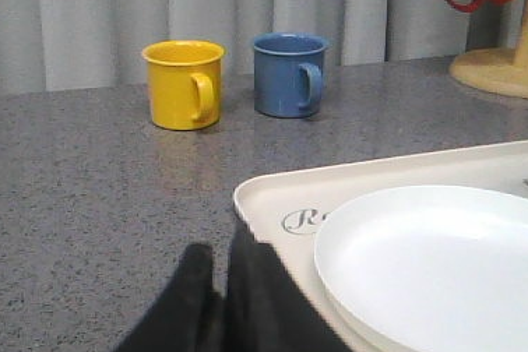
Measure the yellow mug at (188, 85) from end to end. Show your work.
True size ≈ 6.8 cm
Opposite edges: (148, 85), (220, 85)
Size in the image = 220 - 148 = 72 px
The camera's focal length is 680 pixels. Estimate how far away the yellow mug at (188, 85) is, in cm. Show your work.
Depth = focal length × true size / size in the image = 680 × 6.8 / 72 = 64.2 cm
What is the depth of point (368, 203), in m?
0.467
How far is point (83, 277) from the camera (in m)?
0.424
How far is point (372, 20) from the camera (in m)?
0.822
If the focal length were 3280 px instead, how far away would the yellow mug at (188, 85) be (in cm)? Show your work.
Depth = focal length × true size / size in the image = 3280 × 6.8 / 72 = 309.8 cm
